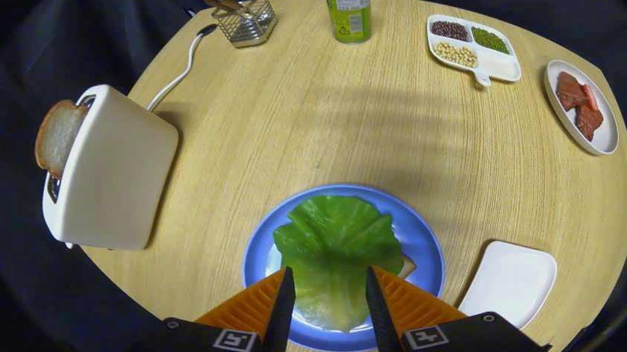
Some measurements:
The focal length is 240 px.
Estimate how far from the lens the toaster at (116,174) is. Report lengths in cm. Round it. 23 centimetres
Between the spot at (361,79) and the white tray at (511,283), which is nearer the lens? the white tray at (511,283)
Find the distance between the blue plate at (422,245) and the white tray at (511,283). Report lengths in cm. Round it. 14 centimetres
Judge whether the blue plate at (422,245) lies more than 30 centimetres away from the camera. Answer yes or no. no
